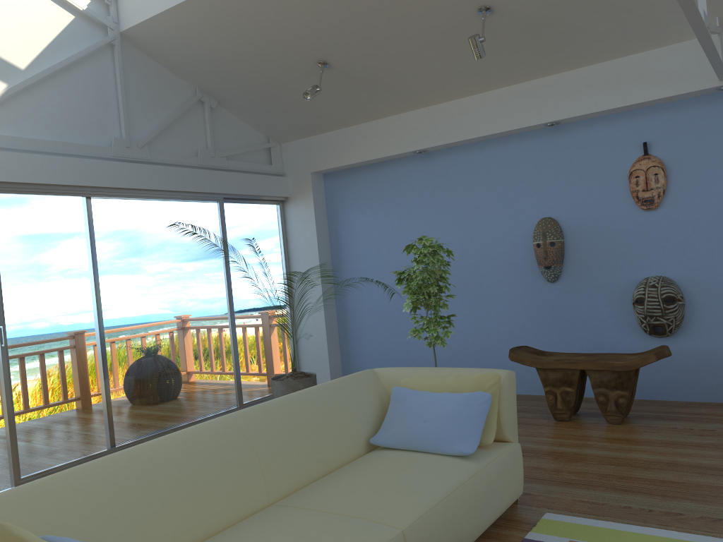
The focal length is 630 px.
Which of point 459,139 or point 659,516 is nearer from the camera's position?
point 659,516

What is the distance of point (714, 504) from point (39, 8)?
5162 millimetres

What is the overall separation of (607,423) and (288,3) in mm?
3655

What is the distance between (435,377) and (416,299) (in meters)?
1.32

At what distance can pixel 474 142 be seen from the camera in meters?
5.45

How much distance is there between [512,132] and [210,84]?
2.64m

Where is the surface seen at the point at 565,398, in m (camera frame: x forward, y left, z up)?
(4.38, -1.43, -0.89)

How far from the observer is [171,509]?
6.95 ft

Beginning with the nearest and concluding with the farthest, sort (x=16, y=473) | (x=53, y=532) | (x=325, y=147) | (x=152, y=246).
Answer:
1. (x=53, y=532)
2. (x=16, y=473)
3. (x=152, y=246)
4. (x=325, y=147)

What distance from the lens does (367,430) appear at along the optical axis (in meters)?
3.06

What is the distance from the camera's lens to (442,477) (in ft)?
8.21

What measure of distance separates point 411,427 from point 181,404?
2.92m

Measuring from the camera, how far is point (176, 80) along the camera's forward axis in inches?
215

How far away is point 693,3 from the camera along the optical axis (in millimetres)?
2734

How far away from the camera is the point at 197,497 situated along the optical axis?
7.24 feet

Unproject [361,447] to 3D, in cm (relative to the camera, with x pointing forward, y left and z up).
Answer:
(299, 0, -84)

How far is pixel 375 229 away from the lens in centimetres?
609

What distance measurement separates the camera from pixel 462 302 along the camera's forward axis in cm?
561

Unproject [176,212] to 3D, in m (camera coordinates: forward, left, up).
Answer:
(5.32, 1.57, 0.49)

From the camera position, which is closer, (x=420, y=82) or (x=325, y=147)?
(x=420, y=82)

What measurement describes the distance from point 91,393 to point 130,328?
1.86 ft

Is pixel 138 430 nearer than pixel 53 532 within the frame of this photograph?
No

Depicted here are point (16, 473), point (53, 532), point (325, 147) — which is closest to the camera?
point (53, 532)
